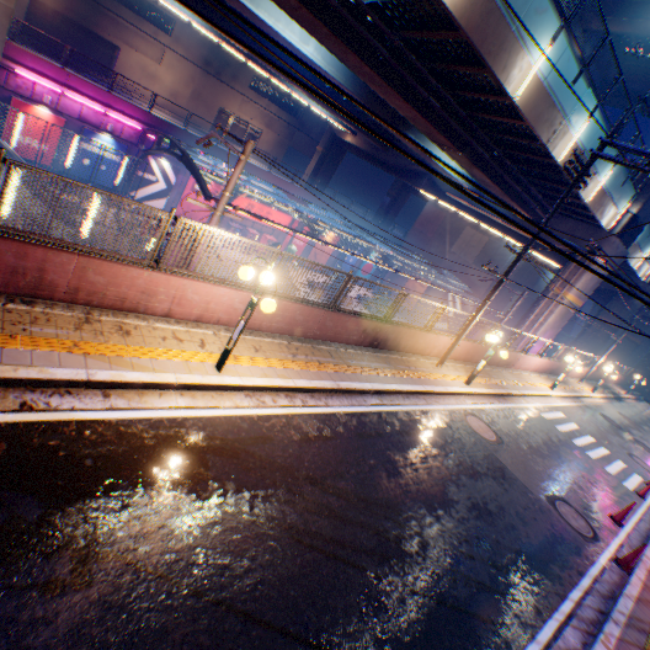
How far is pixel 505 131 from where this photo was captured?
16789 mm

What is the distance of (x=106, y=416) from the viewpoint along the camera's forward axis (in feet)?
19.5

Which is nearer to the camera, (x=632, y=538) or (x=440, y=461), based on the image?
(x=440, y=461)

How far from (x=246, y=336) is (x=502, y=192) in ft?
61.2

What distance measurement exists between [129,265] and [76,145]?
19.2 metres

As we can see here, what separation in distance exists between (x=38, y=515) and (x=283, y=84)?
36.7 meters

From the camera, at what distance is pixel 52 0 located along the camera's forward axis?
34.0 meters

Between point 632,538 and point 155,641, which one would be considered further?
point 632,538

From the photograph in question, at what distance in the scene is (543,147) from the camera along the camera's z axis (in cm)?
1563

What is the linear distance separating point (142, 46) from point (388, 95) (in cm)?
3757

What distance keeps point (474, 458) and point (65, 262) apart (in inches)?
416

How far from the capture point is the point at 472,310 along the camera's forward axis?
130ft

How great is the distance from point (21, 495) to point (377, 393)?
8.12 m

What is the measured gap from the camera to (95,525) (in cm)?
467

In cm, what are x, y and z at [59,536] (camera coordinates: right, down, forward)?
(-281, 222, 440)

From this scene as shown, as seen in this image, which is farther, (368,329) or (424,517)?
(368,329)

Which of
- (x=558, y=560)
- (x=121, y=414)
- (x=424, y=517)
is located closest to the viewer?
(x=121, y=414)

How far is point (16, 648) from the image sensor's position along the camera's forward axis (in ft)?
11.7

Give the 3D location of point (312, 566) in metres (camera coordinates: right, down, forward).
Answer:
(-0.17, 3.29, 5.67)

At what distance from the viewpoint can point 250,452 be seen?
22.4 ft

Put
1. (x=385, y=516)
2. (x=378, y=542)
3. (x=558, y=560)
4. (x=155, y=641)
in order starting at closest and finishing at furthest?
(x=155, y=641) < (x=378, y=542) < (x=385, y=516) < (x=558, y=560)

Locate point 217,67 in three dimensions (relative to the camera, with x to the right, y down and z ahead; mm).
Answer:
(-12307, -29633, 43312)

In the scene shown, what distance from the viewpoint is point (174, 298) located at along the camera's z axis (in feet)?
26.9
